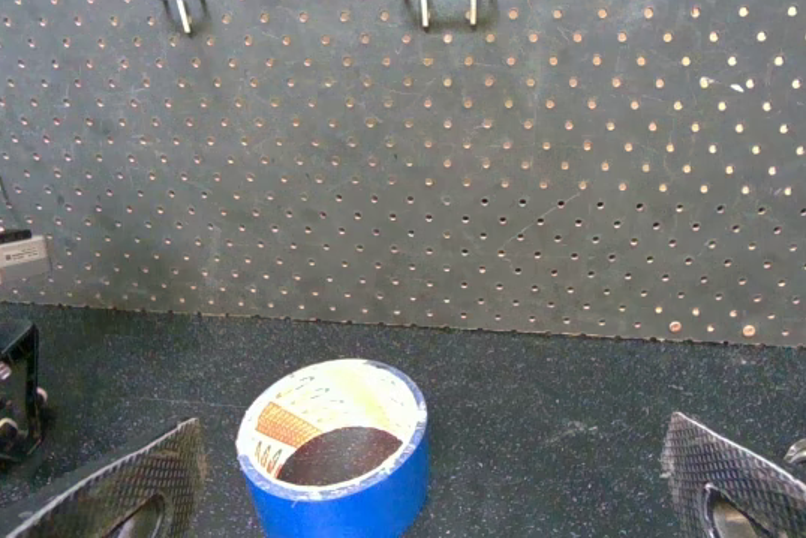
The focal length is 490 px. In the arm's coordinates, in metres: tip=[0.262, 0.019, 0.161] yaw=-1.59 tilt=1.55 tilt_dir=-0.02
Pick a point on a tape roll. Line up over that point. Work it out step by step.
Tape roll: at (333, 447)
Spot straight below the gripper: below the picture
Offset right in the picture ≈ -0.063 m
Offset up in the picture ≈ 0.123 m
Picture right, in the arm's axes = (cos(yaw), sin(yaw)) = (cos(-1.59), sin(-1.59)) = (-0.019, -1.000)
Picture up, in the arm's axes = (-sin(yaw), cos(yaw)) = (1.000, -0.019)
Move = offset right * picture right + offset up * picture up = -0.063 * (-0.019, -1.000) + 0.123 * (1.000, -0.019) = (0.124, 0.061) m
New position = tip + move = (0.262, 0.019) + (0.124, 0.061) = (0.386, 0.080) m
Distance to move = sqrt(0.124^2 + 0.061^2) = 0.138 m
Already lined up (within 0.02 m)? 0.138 >= 0.02, so no
